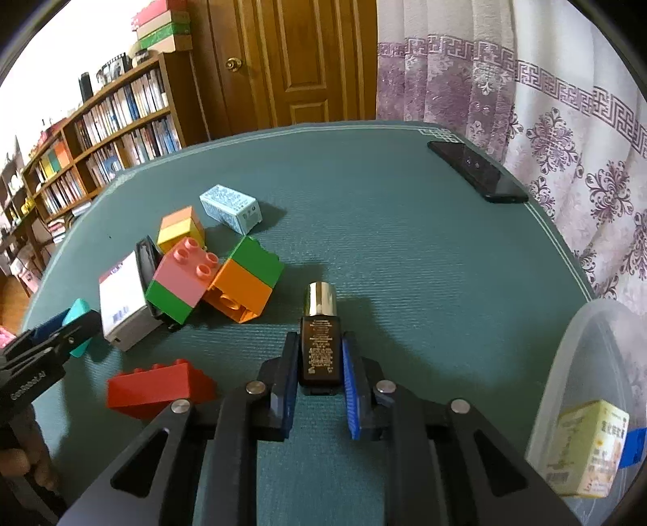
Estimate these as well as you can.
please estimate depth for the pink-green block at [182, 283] Approx. 5 in.
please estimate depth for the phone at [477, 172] Approx. 10 in.
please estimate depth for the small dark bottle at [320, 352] Approx. 4 in.
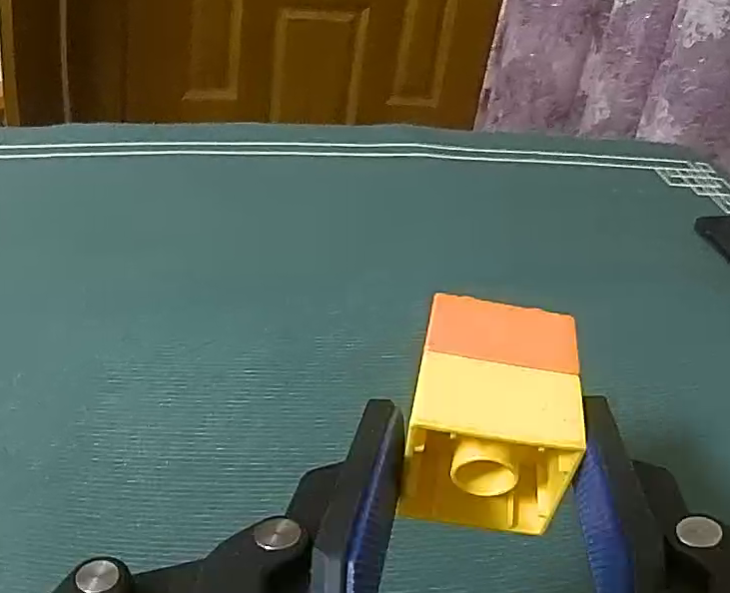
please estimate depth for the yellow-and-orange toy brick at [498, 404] Approx. 4 in.
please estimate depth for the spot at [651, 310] Approx. 13 in.
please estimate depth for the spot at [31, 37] Approx. 35 in.
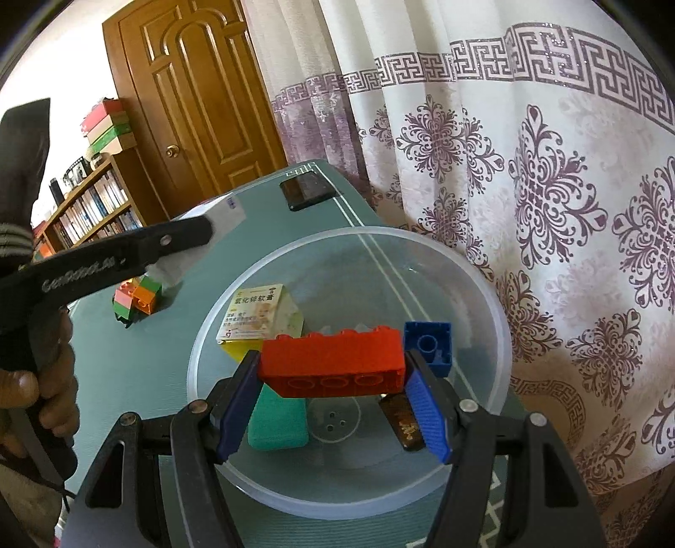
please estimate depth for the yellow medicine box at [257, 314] Approx. 7 in.
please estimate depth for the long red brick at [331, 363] Approx. 4 in.
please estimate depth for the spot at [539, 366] Approx. 10 in.
